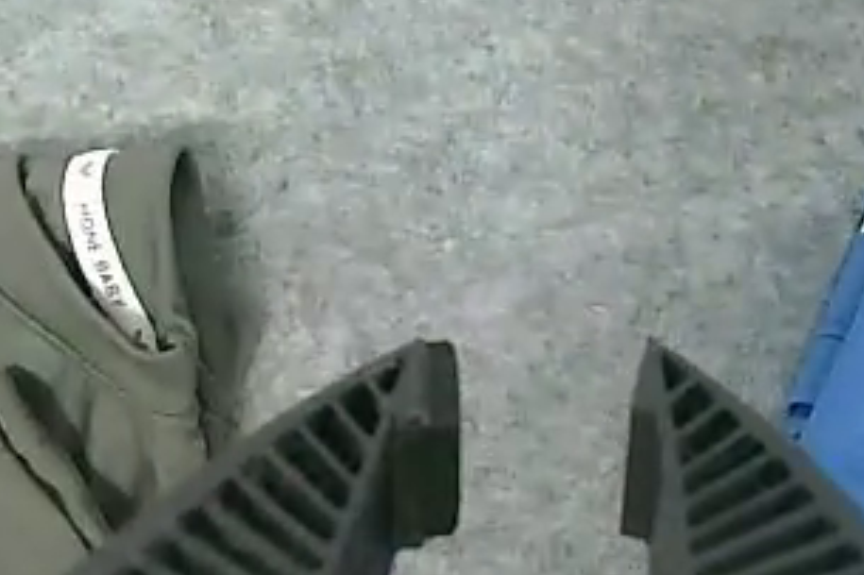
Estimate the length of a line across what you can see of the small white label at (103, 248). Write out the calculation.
Physical size: about 4.6 cm
Opposite edges: (82, 153), (122, 330)
Apparent size = sqrt((122 - 82)^2 + (330 - 153)^2) = 181 px
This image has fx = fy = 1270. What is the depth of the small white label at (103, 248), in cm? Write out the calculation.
Depth = focal length * physical size / apparent size = 1270 * 4.6 / 181 = 32.3 cm
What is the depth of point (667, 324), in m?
0.342
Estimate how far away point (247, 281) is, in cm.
33.3
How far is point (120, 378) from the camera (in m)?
0.322
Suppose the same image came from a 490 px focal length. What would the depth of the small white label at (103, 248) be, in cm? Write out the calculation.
Depth = focal length * physical size / apparent size = 490 * 4.6 / 181 = 12.5 cm
